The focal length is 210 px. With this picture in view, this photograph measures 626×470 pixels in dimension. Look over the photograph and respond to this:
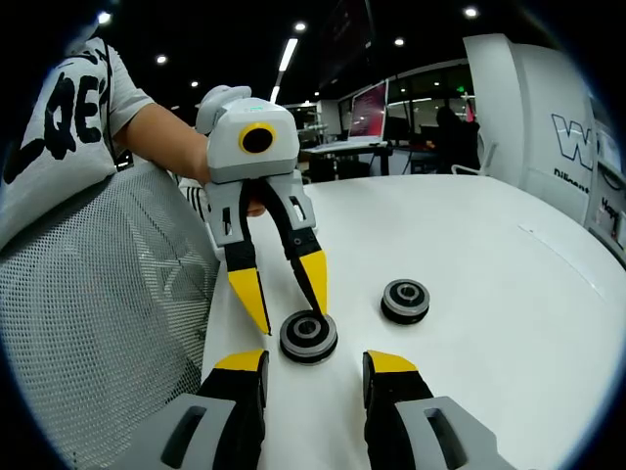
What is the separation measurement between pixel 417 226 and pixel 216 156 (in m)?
0.299

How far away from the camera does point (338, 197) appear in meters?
0.463

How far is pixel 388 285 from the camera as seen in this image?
0.571ft

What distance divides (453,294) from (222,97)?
279 millimetres

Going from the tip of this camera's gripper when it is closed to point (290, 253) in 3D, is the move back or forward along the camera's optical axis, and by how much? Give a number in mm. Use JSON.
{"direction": "forward", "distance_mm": 35}

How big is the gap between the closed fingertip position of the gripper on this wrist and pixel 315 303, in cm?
3.3

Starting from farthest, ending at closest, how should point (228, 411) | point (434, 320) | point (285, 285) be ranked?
point (285, 285), point (434, 320), point (228, 411)

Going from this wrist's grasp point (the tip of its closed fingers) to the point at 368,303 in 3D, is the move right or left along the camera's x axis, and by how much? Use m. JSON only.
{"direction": "right", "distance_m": 0.045}

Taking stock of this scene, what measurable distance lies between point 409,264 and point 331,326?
0.134m

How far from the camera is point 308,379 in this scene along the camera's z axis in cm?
12.4

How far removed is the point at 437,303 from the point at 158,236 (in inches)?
11.80

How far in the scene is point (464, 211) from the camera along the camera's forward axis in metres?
0.355

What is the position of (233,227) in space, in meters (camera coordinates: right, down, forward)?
(-0.062, -0.016, 0.149)

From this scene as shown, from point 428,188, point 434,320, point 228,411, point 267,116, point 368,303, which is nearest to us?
point 228,411

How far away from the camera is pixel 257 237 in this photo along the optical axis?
32.6 centimetres

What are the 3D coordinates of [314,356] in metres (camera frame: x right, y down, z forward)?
(0.000, 0.073, 0.126)

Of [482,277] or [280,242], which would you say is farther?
[280,242]

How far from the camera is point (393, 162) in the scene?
1747mm

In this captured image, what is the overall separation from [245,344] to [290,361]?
0.043 m

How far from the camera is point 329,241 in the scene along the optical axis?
29.0 cm

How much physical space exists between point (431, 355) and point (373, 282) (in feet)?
0.325

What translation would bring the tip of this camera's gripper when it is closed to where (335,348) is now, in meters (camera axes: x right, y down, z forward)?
(0.012, 0.014, 0.019)

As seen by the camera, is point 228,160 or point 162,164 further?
point 162,164

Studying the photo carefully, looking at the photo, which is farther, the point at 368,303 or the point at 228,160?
the point at 368,303

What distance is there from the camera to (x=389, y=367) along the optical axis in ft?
0.263

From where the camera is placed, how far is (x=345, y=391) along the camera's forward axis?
113mm

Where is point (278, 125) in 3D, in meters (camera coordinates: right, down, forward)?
(-0.027, -0.091, 0.132)
